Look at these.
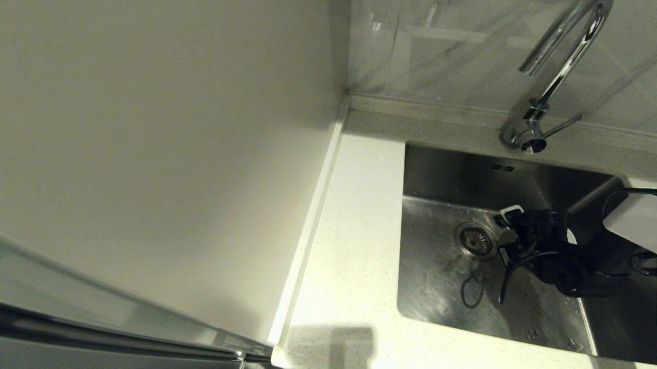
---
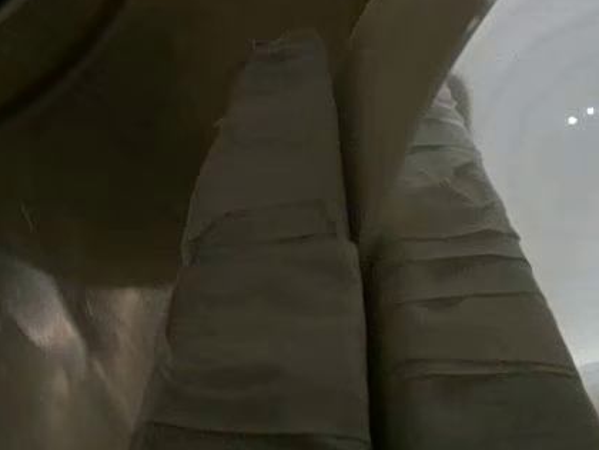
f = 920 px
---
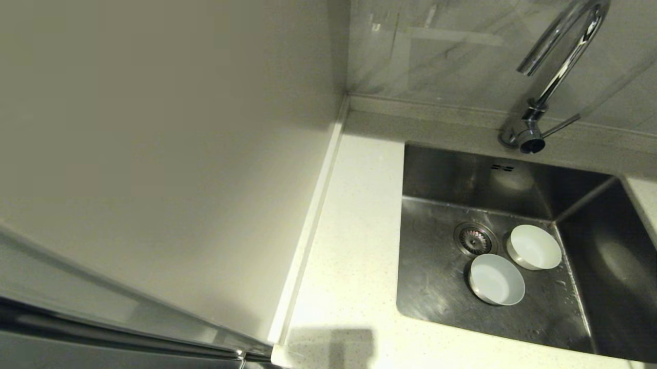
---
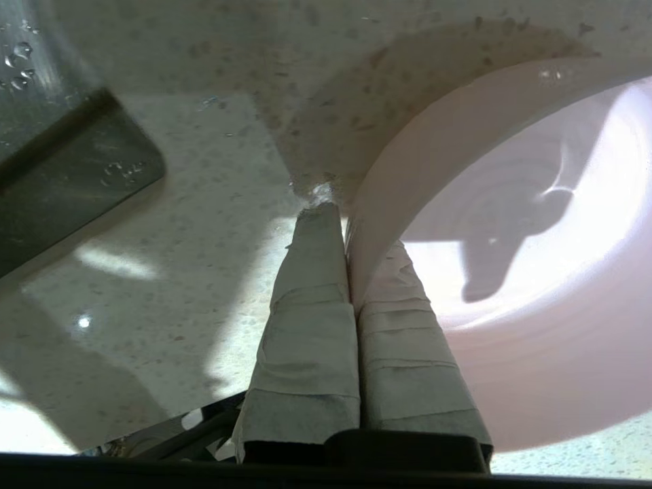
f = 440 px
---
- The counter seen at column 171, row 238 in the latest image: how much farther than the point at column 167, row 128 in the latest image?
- Along the optical axis, the counter seen at column 171, row 238 in the latest image is offset behind the point at column 167, row 128 in the latest image by 23 mm.
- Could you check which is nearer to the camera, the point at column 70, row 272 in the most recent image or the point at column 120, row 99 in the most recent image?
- Depth-wise, of the point at column 70, row 272 in the most recent image and the point at column 120, row 99 in the most recent image, the nearer is the point at column 120, row 99 in the most recent image.
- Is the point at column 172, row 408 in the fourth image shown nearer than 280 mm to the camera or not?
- Yep
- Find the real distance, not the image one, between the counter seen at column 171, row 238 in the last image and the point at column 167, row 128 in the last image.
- Between the counter seen at column 171, row 238 in the last image and the point at column 167, row 128 in the last image, the distance is 40 mm.
